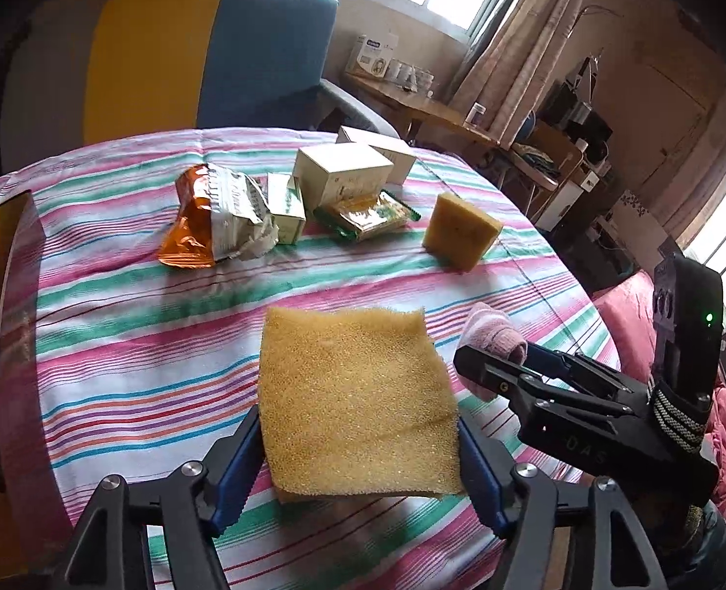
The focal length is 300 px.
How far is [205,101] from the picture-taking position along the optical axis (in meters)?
0.664

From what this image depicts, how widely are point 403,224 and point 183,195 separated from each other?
223 mm

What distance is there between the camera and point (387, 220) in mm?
293

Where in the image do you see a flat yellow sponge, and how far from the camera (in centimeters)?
[355,402], 10.1 centimeters

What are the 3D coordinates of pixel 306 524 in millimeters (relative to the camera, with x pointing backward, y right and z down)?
(-115, -28, 112)

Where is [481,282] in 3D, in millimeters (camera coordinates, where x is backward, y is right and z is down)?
(-314, 130, -16)

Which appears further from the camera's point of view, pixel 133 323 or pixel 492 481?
pixel 133 323

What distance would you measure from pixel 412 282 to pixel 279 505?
0.682 feet

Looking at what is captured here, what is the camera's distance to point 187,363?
0.152m

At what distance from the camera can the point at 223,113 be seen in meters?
0.720

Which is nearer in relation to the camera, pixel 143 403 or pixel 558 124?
pixel 143 403

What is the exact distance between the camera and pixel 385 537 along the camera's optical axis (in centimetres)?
12.0

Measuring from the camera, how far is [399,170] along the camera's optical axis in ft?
1.254

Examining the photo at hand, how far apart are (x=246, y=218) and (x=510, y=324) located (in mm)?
181

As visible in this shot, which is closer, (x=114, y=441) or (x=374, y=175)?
(x=114, y=441)

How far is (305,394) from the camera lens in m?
0.100

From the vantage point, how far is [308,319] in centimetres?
12.2

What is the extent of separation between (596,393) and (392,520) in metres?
0.152
